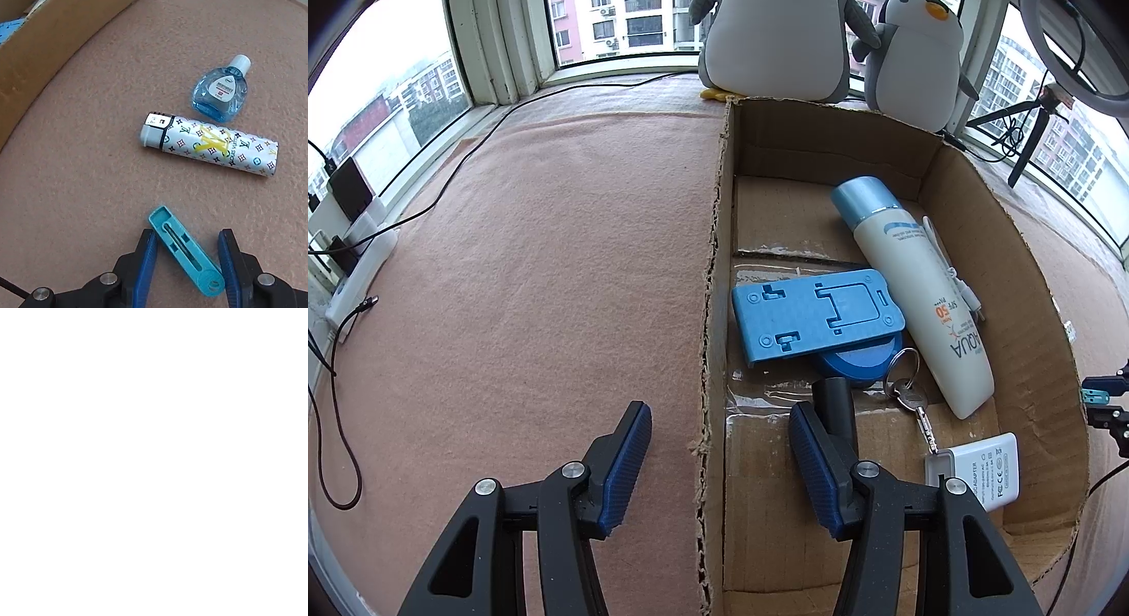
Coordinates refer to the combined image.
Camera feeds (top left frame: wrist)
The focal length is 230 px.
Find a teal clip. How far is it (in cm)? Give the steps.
Position in the image: (185, 259)
Opposite edges: (176, 260), (198, 243)
Size in pixels = √((198 - 176)² + (260 - 243)²) = 28 px
Actual size ≈ 1.4 cm
Distance = focal length · actual size / size in pixels = 230 · 1.4 / 28 = 11.5 cm
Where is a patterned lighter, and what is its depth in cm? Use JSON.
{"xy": [210, 146], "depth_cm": 12.8}
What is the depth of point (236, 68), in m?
0.138
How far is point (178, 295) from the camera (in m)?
0.119
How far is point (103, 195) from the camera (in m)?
0.132
